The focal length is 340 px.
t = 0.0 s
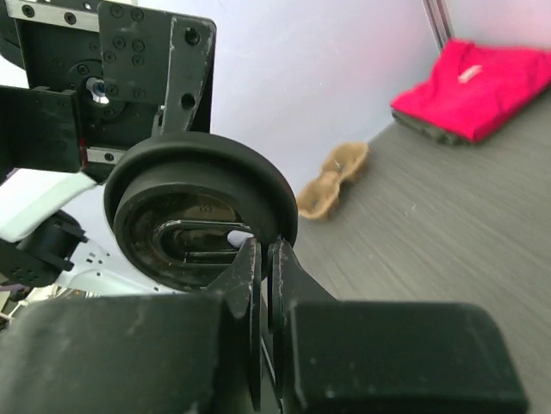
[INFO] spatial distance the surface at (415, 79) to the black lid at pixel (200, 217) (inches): 32.9
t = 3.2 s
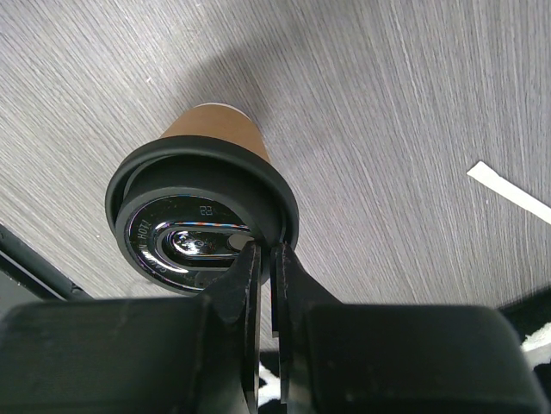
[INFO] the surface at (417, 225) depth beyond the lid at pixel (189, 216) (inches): 6.6
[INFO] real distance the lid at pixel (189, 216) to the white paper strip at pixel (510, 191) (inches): 11.2
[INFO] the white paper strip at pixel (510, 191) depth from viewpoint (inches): 11.4
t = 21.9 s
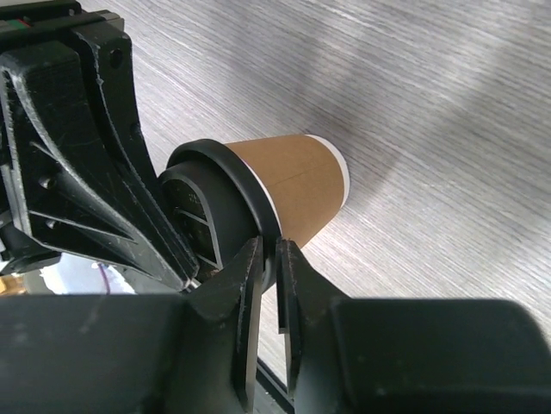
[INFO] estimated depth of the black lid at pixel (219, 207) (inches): 5.7
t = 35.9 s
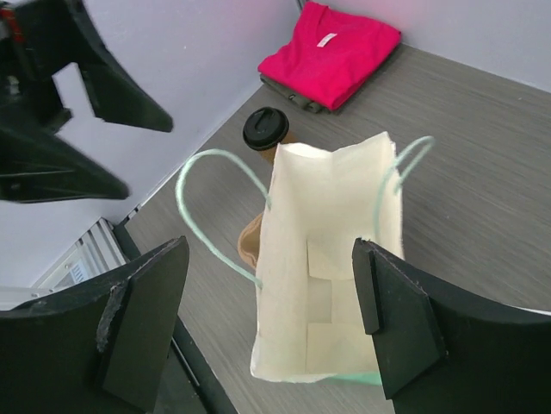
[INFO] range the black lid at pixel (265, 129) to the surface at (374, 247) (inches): 19.2
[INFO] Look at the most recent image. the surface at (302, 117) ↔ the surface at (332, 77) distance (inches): 4.0
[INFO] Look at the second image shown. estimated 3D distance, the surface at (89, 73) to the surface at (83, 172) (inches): 2.9
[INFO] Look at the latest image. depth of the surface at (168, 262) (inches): 4.9
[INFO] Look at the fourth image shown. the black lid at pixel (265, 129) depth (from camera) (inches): 23.3
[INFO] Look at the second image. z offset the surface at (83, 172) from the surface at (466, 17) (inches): 1.6
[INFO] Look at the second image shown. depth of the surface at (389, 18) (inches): 8.1
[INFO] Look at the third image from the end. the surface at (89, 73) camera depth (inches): 8.3
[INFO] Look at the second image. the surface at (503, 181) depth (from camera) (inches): 11.1
